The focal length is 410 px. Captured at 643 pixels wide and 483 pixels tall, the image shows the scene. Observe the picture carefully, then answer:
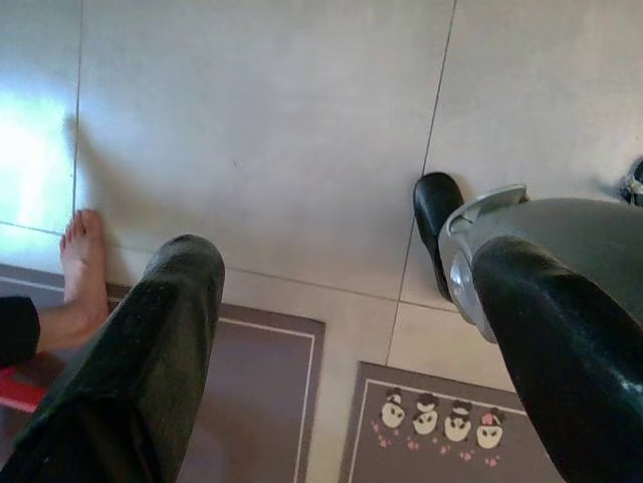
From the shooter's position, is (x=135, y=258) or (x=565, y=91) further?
(x=135, y=258)

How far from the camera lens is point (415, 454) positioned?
26.60 inches

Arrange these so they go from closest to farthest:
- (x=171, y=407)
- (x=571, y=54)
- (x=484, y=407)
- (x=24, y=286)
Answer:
1. (x=171, y=407)
2. (x=571, y=54)
3. (x=484, y=407)
4. (x=24, y=286)

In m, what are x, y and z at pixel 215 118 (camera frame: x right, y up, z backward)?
(-0.165, 0.185, -0.626)

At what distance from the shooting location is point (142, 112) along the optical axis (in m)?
0.643

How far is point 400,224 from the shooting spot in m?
0.616

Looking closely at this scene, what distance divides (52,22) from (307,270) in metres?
0.563

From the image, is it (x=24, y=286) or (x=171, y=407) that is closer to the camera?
(x=171, y=407)

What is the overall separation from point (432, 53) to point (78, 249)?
2.053ft

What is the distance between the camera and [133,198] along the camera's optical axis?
669mm

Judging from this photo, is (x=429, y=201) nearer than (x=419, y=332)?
Yes

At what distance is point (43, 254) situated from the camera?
2.353ft

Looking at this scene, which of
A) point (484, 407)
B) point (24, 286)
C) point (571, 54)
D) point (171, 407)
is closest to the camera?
point (171, 407)

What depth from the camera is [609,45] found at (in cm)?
53.8

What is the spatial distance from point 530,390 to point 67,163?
0.773 m

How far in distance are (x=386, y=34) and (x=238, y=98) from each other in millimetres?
233

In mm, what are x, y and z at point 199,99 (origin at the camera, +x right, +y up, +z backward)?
(-189, 214, -626)

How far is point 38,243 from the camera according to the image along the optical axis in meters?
0.715

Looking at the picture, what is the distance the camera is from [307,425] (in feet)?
2.289

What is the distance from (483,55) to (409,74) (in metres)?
0.102

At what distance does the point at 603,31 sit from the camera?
21.13 inches

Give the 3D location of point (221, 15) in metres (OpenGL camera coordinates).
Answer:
(-0.151, 0.331, -0.606)

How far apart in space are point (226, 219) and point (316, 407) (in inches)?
13.60
